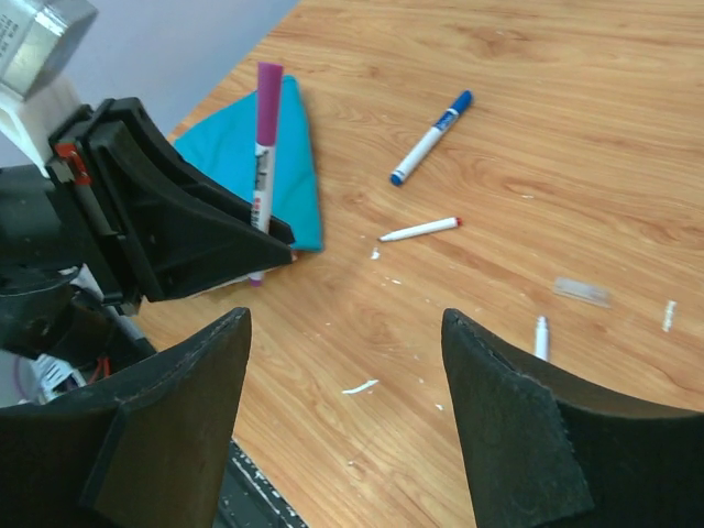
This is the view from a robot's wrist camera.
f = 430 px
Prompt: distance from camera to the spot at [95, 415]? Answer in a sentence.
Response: Looking through the camera, the spot at [95, 415] is about 6.0 cm away.

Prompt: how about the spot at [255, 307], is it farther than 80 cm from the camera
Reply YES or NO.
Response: NO

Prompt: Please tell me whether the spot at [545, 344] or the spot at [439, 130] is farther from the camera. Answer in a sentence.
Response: Between the spot at [545, 344] and the spot at [439, 130], the more distant from the lens is the spot at [439, 130].

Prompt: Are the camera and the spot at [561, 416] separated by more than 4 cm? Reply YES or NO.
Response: YES

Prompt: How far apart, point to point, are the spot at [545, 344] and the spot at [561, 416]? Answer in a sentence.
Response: A straight line from the spot at [545, 344] to the spot at [561, 416] would be 29.8 cm long.

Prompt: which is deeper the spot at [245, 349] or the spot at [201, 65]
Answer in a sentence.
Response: Seen from the camera, of the spot at [245, 349] and the spot at [201, 65] the further one is the spot at [201, 65].

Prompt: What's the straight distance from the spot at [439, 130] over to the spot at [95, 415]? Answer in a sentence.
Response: distance from the spot at [439, 130] to the spot at [95, 415] is roughly 47.6 cm

